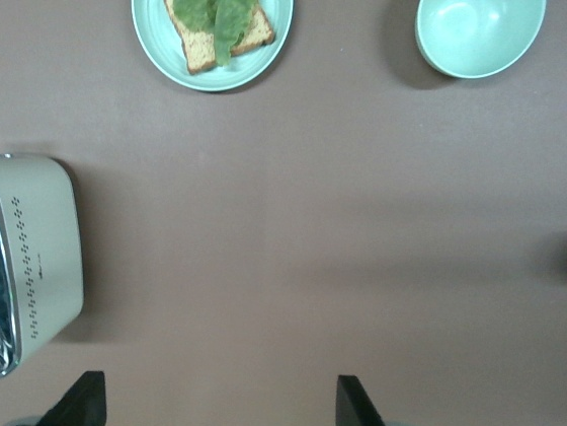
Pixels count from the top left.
Question: Does the TCP fall short of the toaster after 13 centimeters along its heading?
A) Yes B) No
Answer: A)

Question: In the gripper's own frame, what's the up/down move from the current aim to the toaster? I need it in cm.
Answer: Up 1.3 centimeters

Question: Quick one: lateral offset from the jaws to the toaster?
A) left 24.8 centimeters B) right 24.8 centimeters
Answer: A)

